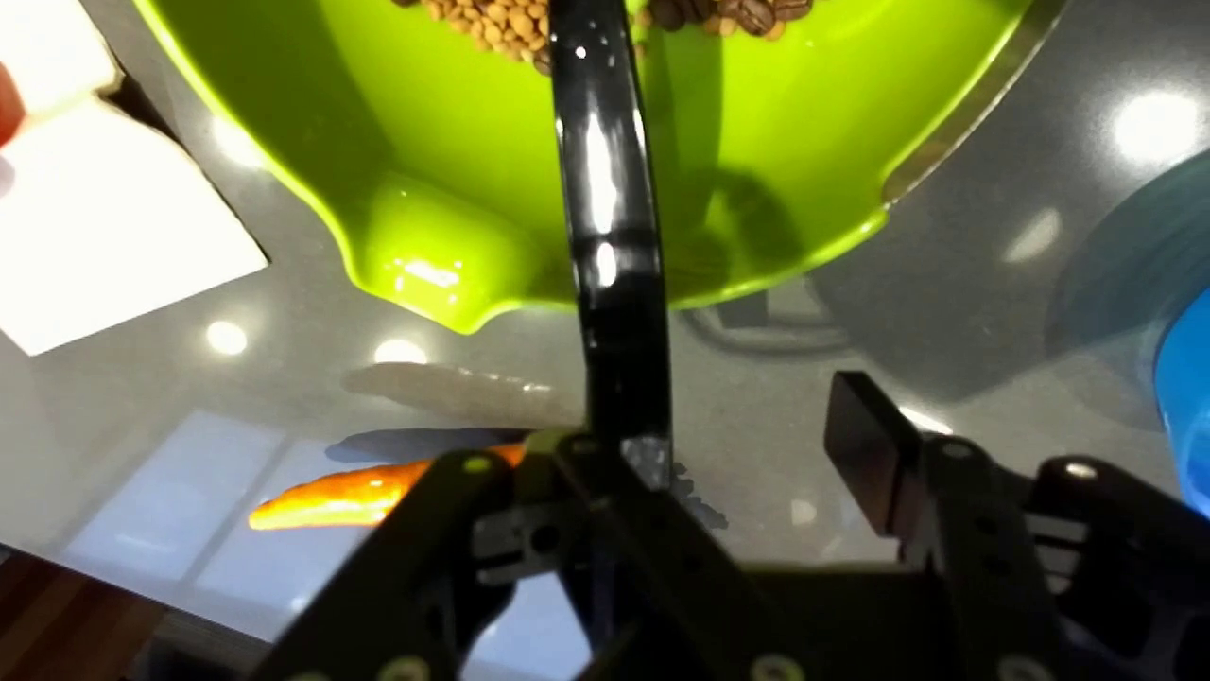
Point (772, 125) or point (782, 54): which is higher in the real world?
point (772, 125)

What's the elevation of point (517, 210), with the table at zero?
2.1 inches

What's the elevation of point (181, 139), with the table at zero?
0.0 inches

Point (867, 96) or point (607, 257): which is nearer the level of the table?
point (867, 96)

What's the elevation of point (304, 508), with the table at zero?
2.1 inches

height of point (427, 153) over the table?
1.9 inches

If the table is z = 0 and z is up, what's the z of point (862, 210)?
3.5 inches

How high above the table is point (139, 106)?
0.0 inches

